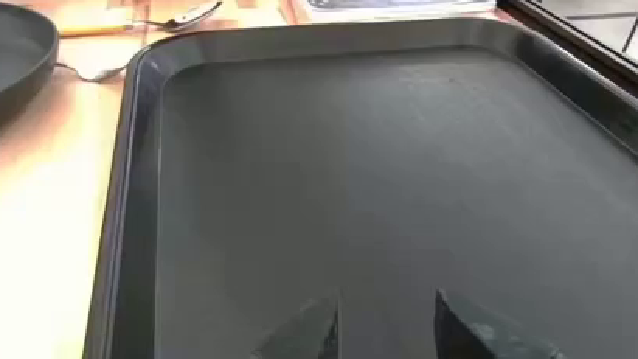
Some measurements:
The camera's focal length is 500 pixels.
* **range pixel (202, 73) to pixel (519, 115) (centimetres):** 26.1
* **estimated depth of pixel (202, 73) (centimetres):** 43.6
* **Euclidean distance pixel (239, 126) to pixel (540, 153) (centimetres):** 21.4
